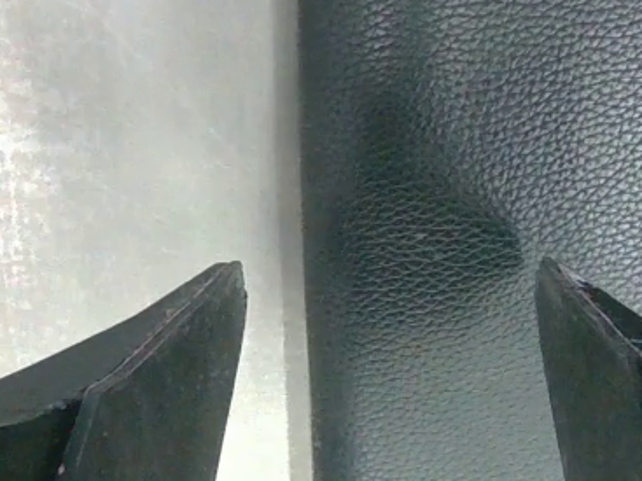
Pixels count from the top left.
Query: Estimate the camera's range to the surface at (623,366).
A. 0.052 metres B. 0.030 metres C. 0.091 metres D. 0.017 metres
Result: C.
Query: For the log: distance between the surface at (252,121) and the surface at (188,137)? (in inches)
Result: 0.6 inches
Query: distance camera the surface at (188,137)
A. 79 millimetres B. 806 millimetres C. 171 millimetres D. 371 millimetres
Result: C.
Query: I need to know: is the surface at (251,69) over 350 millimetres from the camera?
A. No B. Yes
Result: A.
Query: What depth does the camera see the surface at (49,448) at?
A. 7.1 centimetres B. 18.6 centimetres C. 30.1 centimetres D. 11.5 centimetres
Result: A.
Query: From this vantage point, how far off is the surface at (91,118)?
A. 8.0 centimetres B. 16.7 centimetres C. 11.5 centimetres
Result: B.
